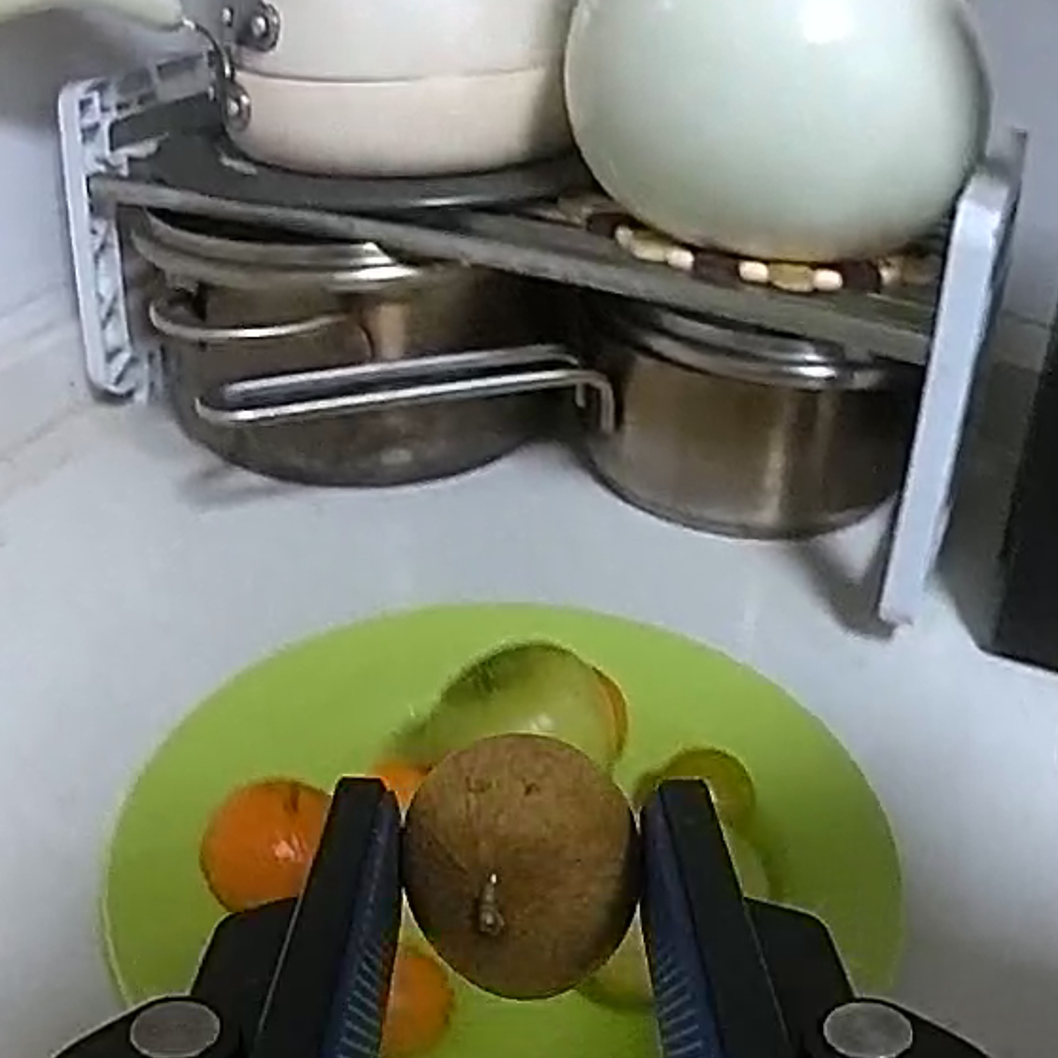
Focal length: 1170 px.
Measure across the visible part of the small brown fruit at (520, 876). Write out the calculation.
Physical span ~ 2.8 cm
Edge pixels: (520, 735), (520, 998)
Span in the image = 998 - 735 = 263 px
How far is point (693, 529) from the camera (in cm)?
49.0
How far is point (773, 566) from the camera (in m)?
0.47
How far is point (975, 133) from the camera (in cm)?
36.4
